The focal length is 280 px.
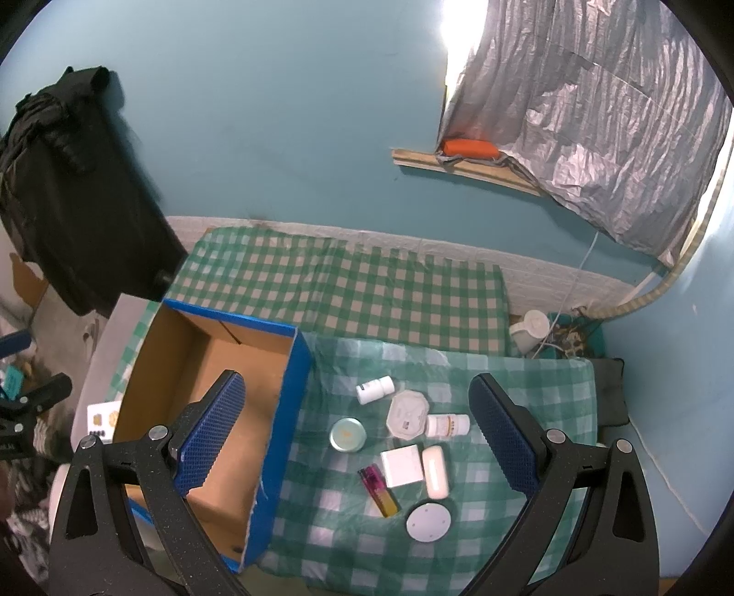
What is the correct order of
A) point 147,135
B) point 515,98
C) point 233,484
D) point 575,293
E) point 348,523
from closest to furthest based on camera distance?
1. point 348,523
2. point 233,484
3. point 515,98
4. point 147,135
5. point 575,293

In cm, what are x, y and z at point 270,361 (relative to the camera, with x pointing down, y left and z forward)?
(10.0, 13.0, 41.1)

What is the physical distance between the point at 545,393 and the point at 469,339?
1.365ft

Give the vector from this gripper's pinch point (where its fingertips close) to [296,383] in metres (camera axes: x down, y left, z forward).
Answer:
(0.072, 0.074, 0.207)

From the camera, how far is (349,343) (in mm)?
425

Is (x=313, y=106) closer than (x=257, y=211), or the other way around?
(x=313, y=106)

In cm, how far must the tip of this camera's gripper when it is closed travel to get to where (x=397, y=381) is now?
28.3

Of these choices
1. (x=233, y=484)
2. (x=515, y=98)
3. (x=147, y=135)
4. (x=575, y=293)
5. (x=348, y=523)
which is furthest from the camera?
(x=575, y=293)

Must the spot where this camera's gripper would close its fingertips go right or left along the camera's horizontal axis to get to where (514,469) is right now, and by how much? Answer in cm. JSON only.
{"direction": "right", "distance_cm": 5.0}

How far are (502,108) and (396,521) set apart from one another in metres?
0.858

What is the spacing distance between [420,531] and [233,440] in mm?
285

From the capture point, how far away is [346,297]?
0.853 meters

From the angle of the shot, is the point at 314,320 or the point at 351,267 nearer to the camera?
the point at 314,320

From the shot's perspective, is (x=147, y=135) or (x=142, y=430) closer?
(x=142, y=430)

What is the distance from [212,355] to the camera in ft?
1.363

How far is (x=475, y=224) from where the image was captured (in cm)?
78.8

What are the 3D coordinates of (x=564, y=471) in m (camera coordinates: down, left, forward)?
(0.046, -0.055, 0.048)

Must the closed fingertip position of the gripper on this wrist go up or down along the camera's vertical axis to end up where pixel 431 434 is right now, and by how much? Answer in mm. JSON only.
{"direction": "down", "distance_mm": 141}

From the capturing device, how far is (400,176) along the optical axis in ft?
2.342

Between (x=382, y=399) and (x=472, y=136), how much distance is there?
2.199 ft

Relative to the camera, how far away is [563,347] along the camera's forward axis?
0.993m

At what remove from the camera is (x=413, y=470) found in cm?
30.1

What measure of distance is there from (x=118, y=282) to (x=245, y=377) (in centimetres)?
92.7

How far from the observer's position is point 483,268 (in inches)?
34.62

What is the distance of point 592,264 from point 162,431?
1.170 m

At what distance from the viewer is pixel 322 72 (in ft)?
1.615

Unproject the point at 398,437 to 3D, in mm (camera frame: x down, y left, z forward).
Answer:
(182, -57, 333)
